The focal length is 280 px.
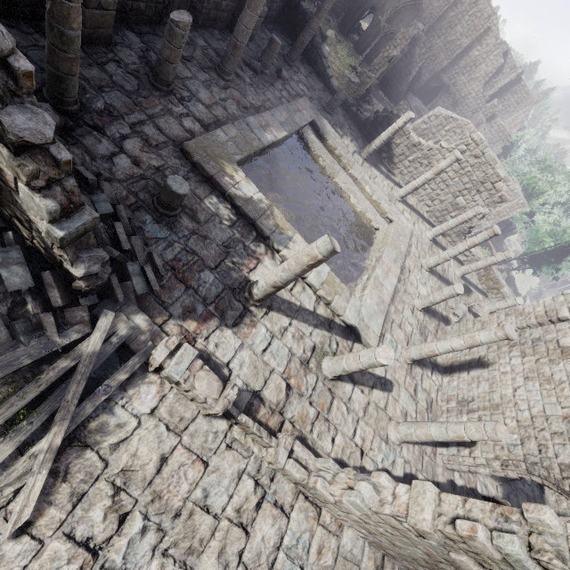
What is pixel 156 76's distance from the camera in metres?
9.11

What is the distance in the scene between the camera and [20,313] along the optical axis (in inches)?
194

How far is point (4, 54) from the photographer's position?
122 inches

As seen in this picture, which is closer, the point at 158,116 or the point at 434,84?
the point at 158,116

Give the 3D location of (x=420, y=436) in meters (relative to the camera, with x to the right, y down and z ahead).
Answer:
(4.27, 4.77, 8.95)

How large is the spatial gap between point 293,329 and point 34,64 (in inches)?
382

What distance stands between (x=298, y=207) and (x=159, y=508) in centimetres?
1041

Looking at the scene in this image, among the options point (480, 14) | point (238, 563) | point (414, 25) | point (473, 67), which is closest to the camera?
point (238, 563)

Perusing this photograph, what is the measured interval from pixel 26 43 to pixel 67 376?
27.7 feet

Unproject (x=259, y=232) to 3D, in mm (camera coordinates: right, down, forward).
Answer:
(-850, -1744, 9539)

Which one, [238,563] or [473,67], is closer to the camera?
[238,563]

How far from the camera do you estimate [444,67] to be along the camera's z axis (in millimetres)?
38875

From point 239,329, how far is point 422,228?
1628cm

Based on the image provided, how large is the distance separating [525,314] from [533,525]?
35.3 ft

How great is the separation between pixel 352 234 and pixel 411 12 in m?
42.1

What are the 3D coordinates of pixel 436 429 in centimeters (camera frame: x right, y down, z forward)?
(459, 437, 861)

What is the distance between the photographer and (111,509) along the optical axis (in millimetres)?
4914

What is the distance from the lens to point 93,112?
7637 mm

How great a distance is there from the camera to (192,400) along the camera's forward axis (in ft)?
20.3

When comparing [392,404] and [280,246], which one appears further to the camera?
[392,404]

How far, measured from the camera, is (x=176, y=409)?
611 centimetres

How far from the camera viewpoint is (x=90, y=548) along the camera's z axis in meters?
4.59

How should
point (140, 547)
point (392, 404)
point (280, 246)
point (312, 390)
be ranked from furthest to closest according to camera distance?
point (392, 404) → point (280, 246) → point (312, 390) → point (140, 547)
